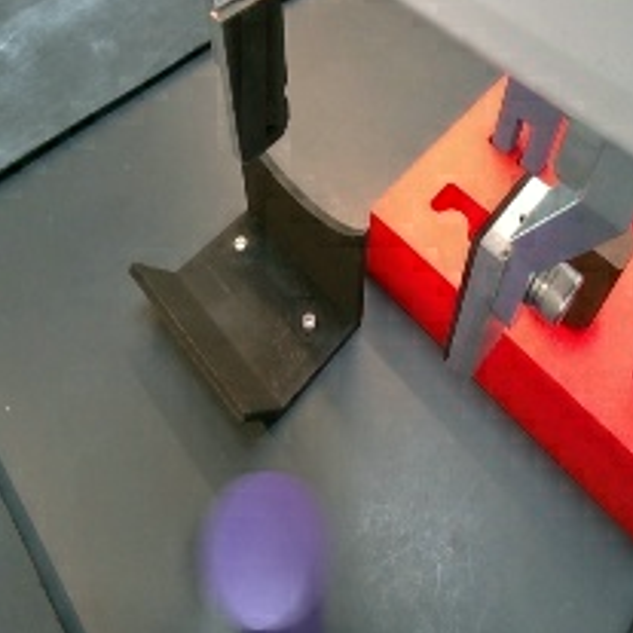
**between the surface at (22,249) and the surface at (506,386) which is further from camera**
The surface at (22,249).

**Tell me how far into the scene the surface at (230,50) sits, measured from the camera. (Unit: mm)**
Roughly 152 mm.

**How far does the camera sit from the surface at (53,233) (mm)?**
Roughly 388 mm.

**Of the surface at (114,536) and the surface at (411,328), which lies nearer to the camera?**
The surface at (114,536).

